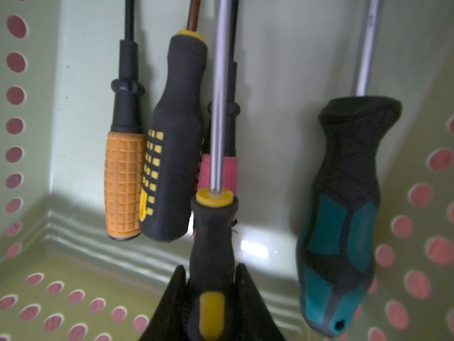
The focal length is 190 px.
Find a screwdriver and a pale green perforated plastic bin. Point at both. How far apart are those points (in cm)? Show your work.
Screwdriver: at (176, 129), depth ≈ 9.0 cm
Pale green perforated plastic bin: at (44, 280), depth ≈ 12.6 cm
Difference across the image ≈ 12.7 cm
Depth difference = 12.6 − 9.0 = 3.6 cm
Straight-line distance = √(difference across the image² + depth difference²) = √(12.7² + 3.6²) = 13.2 cm
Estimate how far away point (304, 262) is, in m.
0.09
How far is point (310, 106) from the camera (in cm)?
9.7
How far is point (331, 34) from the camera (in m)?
0.09
